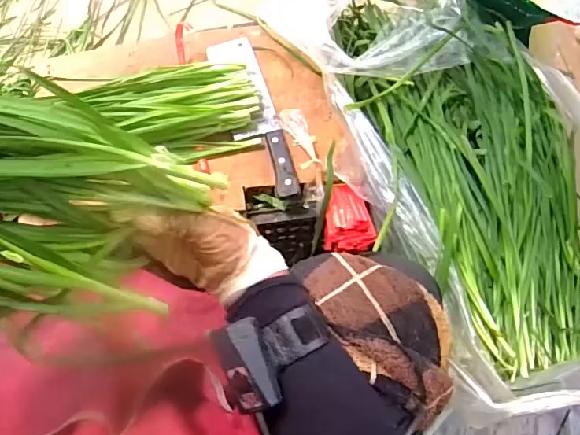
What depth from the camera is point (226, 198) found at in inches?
25.22

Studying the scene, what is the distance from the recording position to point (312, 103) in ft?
2.273

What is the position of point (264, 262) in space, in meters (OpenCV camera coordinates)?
(-0.020, 0.036, 0.391)

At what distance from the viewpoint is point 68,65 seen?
2.294ft

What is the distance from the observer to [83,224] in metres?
0.313

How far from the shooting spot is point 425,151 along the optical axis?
0.608 metres

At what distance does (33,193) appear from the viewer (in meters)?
0.272

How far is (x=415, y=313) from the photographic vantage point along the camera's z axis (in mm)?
445

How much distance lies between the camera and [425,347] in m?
0.446

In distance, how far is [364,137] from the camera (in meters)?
0.615

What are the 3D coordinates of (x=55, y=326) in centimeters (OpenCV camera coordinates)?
(-21.3, 10.3, 40.3)
